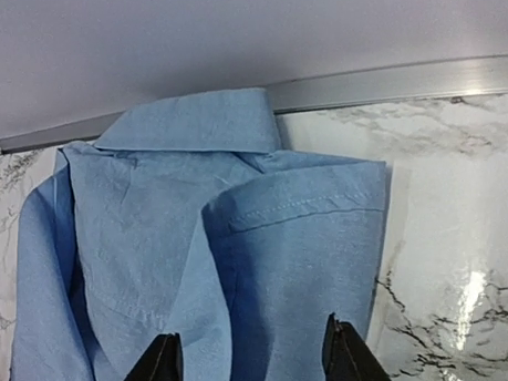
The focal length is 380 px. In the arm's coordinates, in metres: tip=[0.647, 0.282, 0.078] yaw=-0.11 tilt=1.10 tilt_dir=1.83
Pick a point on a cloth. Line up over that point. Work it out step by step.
Cloth: at (221, 238)
Spot straight below the gripper: (321, 350)
Error right in the image ≈ -0.035 m
Error up in the image ≈ 0.049 m
Image right, in the arm's axes = (cos(yaw), sin(yaw)) = (cos(-0.11), sin(-0.11)) = (0.994, -0.110)
Image up, in the arm's axes = (-sin(yaw), cos(yaw)) = (0.110, 0.994)
Move = error right × image right + error up × image up = -0.035 × (0.994, -0.110) + 0.049 × (0.110, 0.994) = (-0.029, 0.053) m
Goal = tip + move = (0.647, 0.282) + (-0.029, 0.053) = (0.618, 0.335) m
Distance to move = √((-0.029)² + 0.053²) = 0.060 m
Already lined up (within 0.02 m)? 0.060 ≥ 0.02, so no
